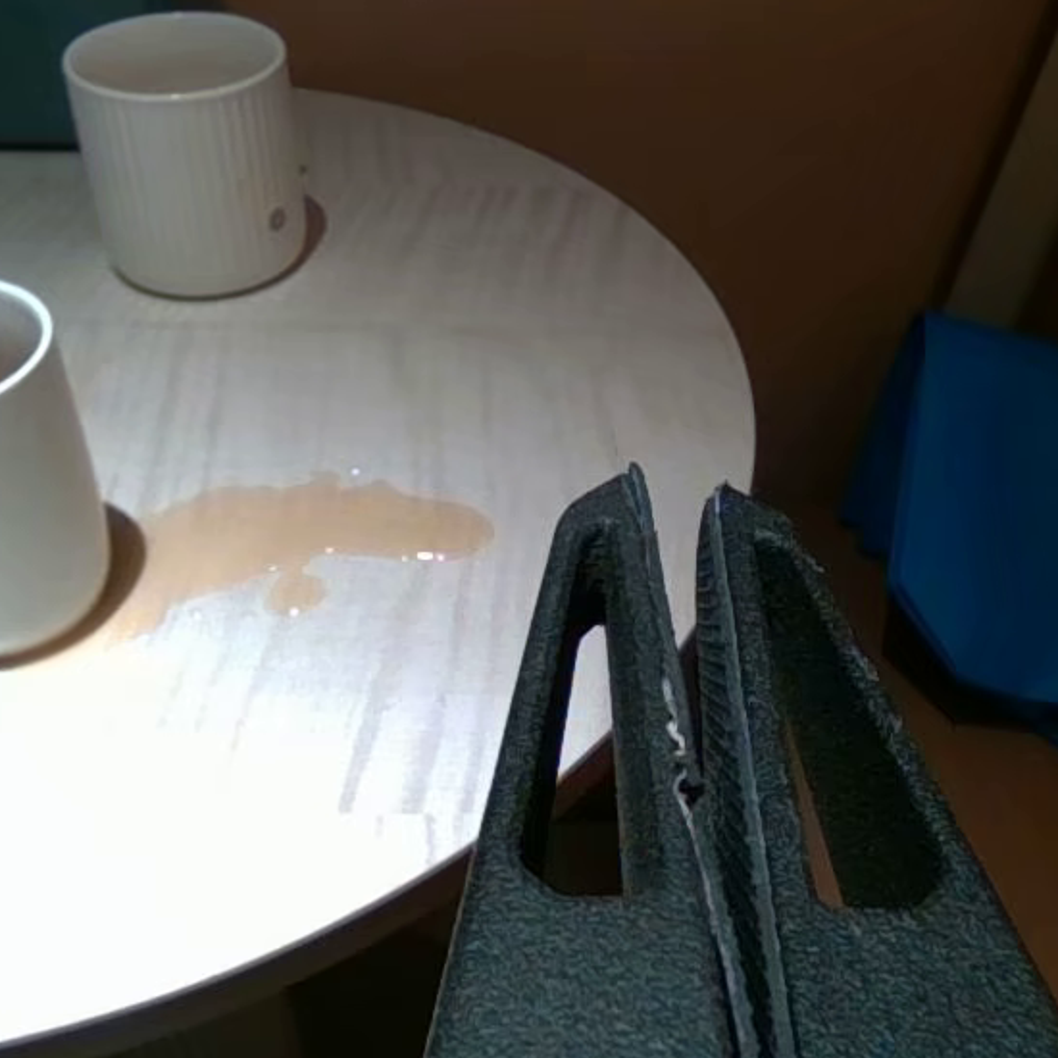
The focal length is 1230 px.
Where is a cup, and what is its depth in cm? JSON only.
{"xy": [197, 143], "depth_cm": 50.3}
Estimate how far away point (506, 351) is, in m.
0.529
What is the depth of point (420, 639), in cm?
40.3
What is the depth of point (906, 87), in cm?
76.6
